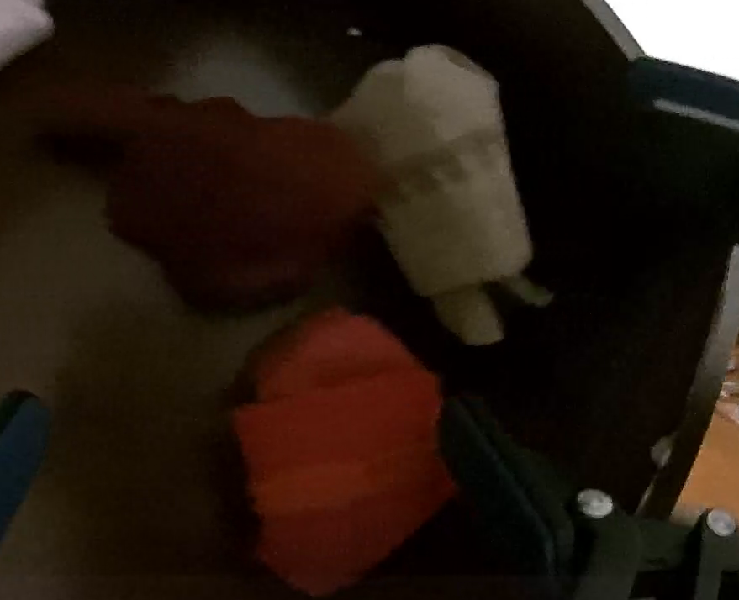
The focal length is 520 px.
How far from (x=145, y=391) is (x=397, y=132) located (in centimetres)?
9.2

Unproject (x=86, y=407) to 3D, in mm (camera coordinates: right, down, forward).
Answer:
(-72, 30, 117)

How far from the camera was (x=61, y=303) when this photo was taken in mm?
117

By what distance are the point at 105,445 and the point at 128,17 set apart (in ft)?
0.416

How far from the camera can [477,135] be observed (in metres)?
0.112

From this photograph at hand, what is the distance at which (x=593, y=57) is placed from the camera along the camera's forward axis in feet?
0.369

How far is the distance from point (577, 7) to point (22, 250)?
156 mm

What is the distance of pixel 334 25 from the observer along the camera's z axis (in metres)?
0.152

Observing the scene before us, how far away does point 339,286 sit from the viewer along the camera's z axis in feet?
0.471

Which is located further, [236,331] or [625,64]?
[236,331]

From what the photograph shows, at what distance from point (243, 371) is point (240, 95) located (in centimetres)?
7.9

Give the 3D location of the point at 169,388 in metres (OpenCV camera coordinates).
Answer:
(-0.052, 0.024, 0.127)

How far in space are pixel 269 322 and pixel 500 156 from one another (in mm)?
74

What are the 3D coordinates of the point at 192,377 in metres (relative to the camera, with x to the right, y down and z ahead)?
(-0.046, 0.021, 0.130)

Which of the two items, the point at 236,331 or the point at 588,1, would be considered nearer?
the point at 588,1

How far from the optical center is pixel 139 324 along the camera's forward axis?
125 millimetres

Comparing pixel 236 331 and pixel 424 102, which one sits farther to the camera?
pixel 236 331

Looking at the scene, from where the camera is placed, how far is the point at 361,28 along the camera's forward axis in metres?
0.153

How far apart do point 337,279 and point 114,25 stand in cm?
10.2

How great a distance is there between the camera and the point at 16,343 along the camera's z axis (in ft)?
0.364

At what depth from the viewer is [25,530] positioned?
108mm
